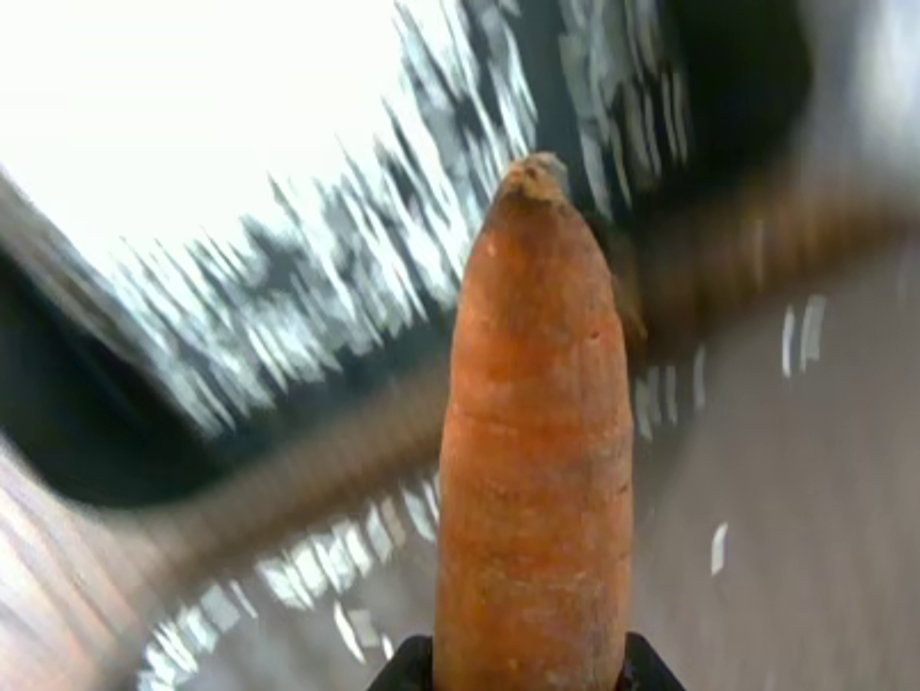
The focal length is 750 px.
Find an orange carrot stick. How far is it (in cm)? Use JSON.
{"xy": [536, 438], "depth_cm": 7.6}
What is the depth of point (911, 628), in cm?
28.4
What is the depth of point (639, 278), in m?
0.212
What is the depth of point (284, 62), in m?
0.172
